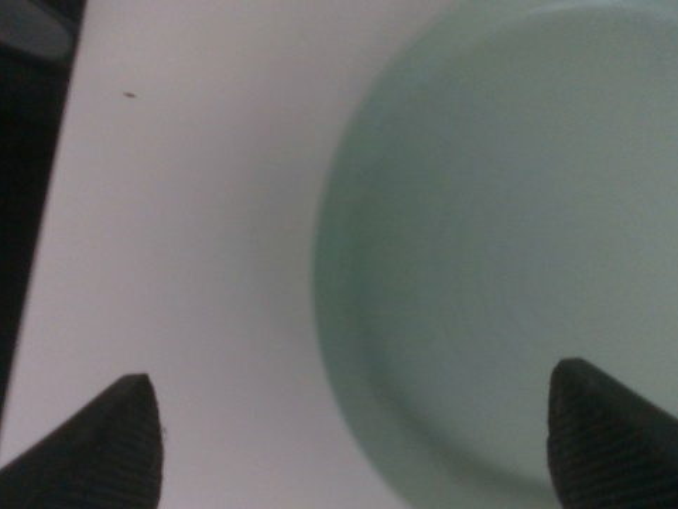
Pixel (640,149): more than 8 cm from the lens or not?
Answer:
yes
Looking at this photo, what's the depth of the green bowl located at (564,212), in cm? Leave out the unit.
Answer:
21.0
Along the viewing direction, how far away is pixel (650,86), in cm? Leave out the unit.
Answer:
20.9
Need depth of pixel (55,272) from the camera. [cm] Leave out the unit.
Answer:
20.5
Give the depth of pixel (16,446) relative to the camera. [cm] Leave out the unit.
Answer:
20.9
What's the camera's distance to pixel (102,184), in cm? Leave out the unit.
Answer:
20.3
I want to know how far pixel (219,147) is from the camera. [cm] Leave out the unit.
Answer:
20.5
